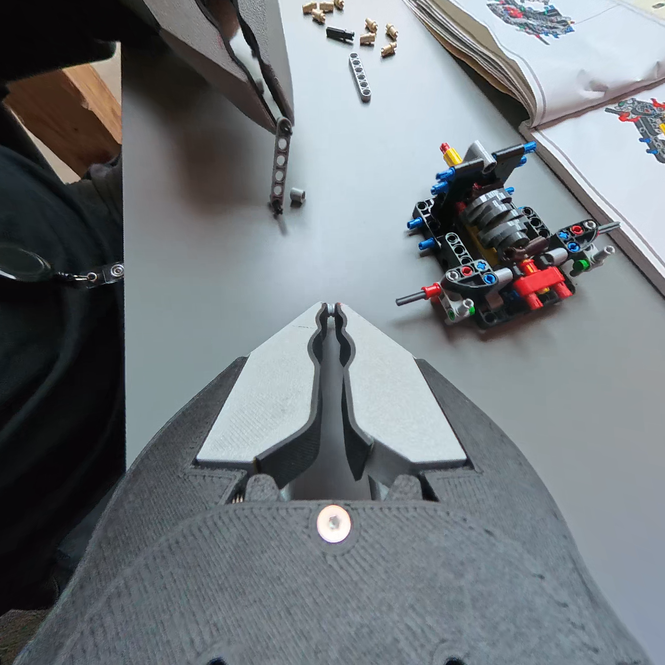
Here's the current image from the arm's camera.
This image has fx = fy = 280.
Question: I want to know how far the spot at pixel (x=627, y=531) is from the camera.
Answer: About 129 mm.

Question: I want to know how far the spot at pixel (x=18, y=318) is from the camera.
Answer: About 163 mm.

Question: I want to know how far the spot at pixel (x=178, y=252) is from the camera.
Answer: About 175 mm.

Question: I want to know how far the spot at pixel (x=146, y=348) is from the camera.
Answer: About 157 mm.

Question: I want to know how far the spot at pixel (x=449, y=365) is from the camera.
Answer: About 152 mm.

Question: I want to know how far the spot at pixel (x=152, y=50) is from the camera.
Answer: About 228 mm.

